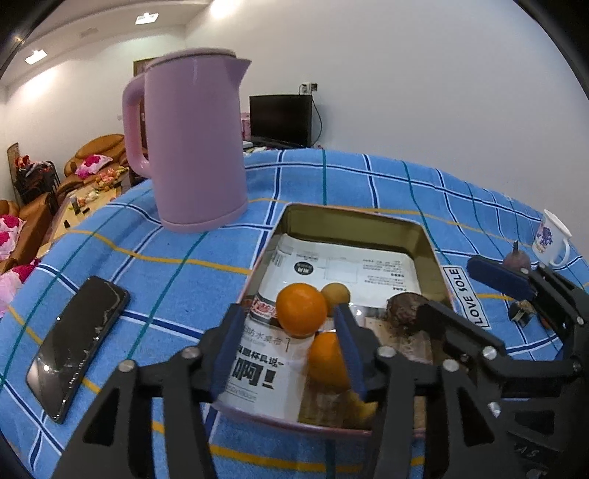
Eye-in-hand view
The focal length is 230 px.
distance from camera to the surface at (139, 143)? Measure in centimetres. 25.0
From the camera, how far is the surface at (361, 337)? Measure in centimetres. 8.2
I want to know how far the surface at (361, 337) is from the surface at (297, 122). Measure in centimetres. 185.3
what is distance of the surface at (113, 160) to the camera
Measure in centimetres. 235.2
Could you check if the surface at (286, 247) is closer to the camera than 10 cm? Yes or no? No
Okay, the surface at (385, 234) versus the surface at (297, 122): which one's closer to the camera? surface at (385, 234)
